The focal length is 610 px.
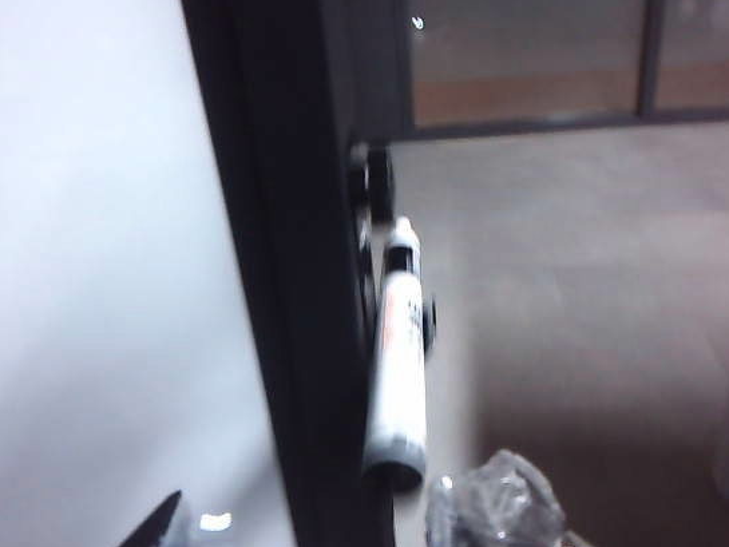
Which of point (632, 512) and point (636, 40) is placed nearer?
point (632, 512)

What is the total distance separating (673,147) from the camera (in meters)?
2.64

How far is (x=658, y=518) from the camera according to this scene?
1.10 metres

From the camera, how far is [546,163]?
8.575 feet

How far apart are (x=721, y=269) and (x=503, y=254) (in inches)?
24.35

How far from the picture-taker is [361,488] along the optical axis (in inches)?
8.07

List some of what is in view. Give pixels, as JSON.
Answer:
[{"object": "whiteboard", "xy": [66, 250]}]

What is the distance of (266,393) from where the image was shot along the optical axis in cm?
20.5

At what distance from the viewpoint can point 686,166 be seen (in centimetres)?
244.6

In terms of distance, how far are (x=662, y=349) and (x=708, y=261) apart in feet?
1.60

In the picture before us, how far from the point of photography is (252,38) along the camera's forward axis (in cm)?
14.0

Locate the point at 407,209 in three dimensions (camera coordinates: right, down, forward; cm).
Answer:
(16.5, -24.7, 233.2)

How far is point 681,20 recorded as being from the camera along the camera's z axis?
2.64m

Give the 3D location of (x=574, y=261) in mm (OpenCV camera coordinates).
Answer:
(655, -38, 1895)

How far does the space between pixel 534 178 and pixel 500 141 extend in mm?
466

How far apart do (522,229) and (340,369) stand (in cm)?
201.7

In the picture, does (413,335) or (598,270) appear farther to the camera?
(598,270)

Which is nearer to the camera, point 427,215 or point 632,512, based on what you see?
point 632,512
